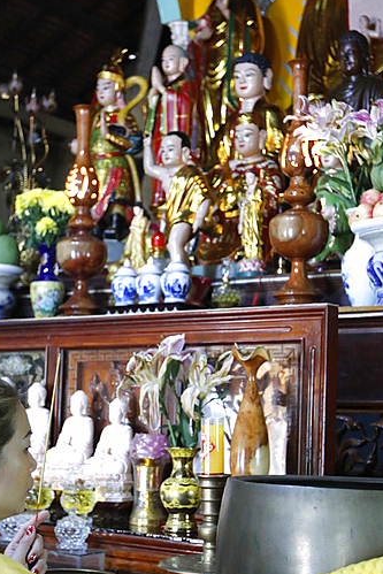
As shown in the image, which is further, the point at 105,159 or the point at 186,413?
the point at 105,159

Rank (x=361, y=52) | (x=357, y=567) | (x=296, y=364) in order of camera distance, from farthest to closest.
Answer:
1. (x=361, y=52)
2. (x=296, y=364)
3. (x=357, y=567)

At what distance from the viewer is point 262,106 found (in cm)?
372

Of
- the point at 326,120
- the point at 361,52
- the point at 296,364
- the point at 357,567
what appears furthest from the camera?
the point at 361,52

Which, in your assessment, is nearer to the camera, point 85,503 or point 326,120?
point 85,503

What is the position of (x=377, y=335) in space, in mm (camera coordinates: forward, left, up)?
(2067, -402, -104)

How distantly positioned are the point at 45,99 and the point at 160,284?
5.84 ft

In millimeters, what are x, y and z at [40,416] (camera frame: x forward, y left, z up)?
(2421, 379, -328)

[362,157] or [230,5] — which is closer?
[362,157]

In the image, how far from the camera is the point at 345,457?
2094 millimetres

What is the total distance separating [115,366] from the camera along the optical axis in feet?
7.77

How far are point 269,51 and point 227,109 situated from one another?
40cm

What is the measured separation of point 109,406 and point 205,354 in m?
0.34

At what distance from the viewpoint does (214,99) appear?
4.14m

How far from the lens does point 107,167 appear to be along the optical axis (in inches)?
156

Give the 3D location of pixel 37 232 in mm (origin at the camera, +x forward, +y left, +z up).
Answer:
(3142, 500, 175)

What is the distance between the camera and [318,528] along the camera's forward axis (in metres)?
1.08

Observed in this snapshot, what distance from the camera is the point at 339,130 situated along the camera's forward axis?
8.39 feet

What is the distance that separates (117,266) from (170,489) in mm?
1207

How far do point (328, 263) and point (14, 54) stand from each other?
14.5ft

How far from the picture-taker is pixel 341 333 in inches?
84.2

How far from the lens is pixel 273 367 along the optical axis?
77.3 inches

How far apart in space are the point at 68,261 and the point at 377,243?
34.5 inches
